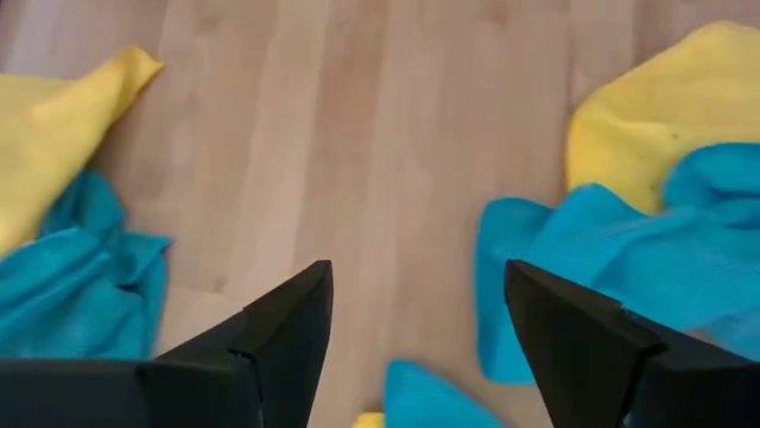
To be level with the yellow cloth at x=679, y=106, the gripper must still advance 187 millimetres.
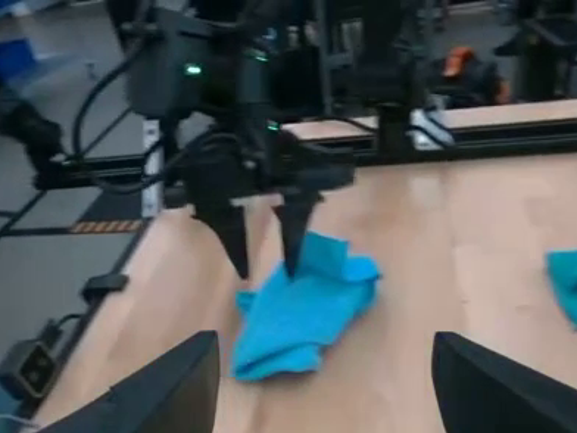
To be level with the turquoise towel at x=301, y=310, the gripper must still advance 338 millimetres.
